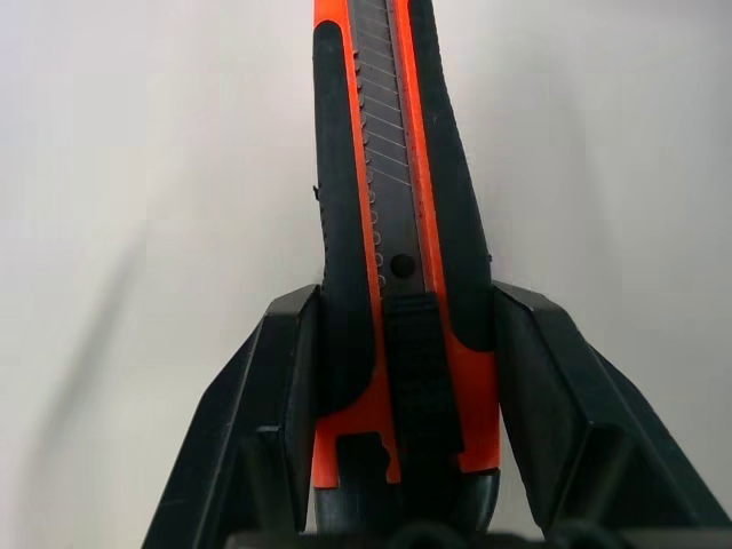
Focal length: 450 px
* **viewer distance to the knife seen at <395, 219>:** 94 millimetres
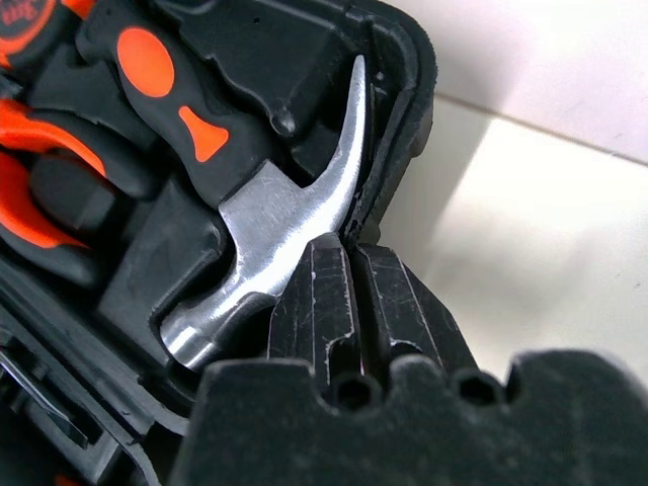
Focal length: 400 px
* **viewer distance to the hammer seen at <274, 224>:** 117 millimetres
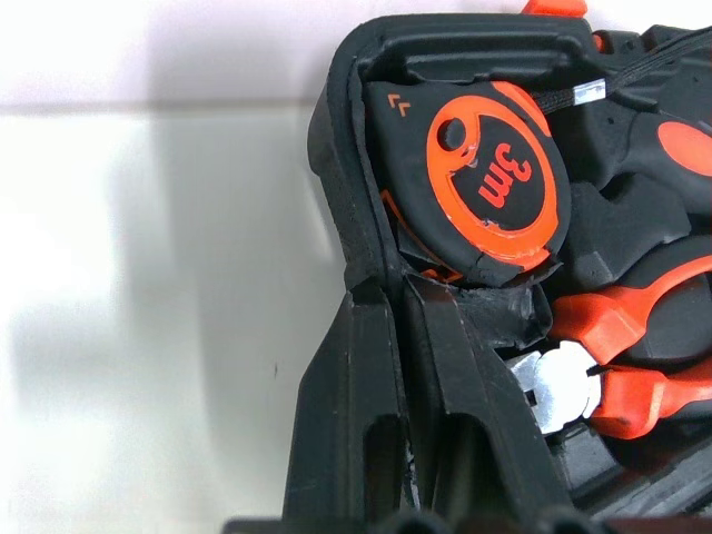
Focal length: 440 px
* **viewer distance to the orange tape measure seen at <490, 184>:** 103 millimetres
